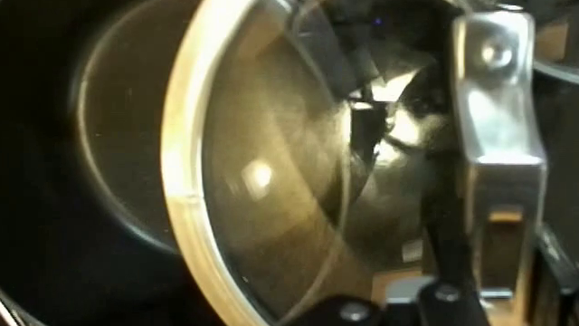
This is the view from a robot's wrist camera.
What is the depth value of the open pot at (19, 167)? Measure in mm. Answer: About 345mm.
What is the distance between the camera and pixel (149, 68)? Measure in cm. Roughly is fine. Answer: About 38cm.
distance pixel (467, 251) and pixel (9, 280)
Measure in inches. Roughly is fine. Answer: About 9in.
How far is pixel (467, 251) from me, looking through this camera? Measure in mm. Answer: About 150mm.
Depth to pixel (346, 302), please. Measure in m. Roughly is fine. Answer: About 0.12m.
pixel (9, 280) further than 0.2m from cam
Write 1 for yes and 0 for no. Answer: 1
